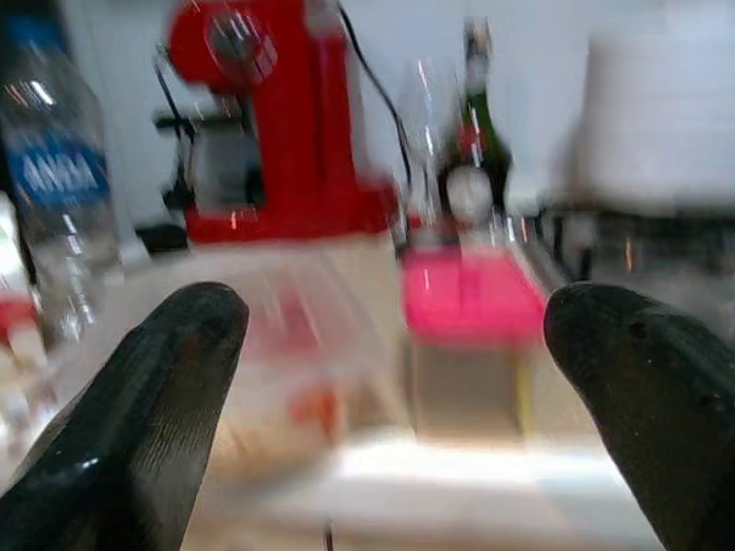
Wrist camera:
Query: Is the spot at pixel <460, 304> or the spot at pixel <567, 189> the nearer one?
Result: spot at pixel <460, 304>
Query: Say whether the spot at pixel <463, 389> is located less than 13 cm from the camera that shot this. Yes or no?
Result: No.
Query: Looking at this photo, what's the depth of the spot at pixel <482, 133> (cm)? Leave out the unit.
Result: 60.6
Query: Along the viewing direction, how far away is the spot at pixel <351, 488> (cm)? Leave out the unit.
Result: 22.9
Query: Can you tell if the spot at pixel <0, 447> is more than 20 cm away from the camera? Yes or no?
Result: Yes.
Query: What's the depth to the spot at pixel <277, 541> (cm)? Leave out the unit.
Result: 26.2
